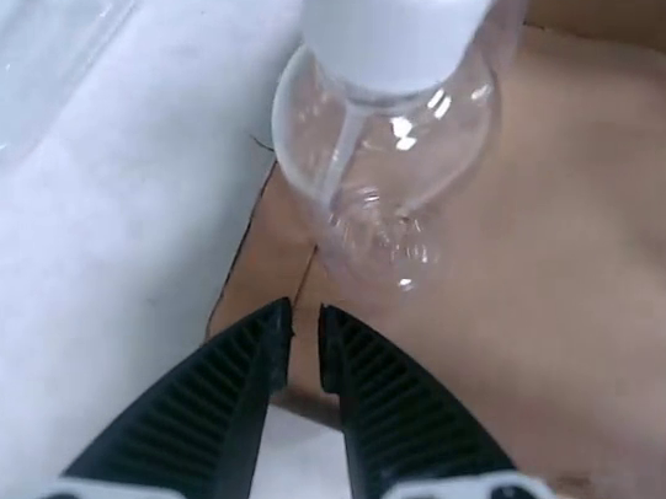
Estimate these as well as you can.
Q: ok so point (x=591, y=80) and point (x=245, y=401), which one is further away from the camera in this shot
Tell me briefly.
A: I think point (x=591, y=80).
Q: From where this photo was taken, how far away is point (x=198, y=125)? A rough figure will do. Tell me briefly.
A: Maybe 21 cm.
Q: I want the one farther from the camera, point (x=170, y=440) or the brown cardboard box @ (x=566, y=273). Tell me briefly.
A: It would be the brown cardboard box @ (x=566, y=273).
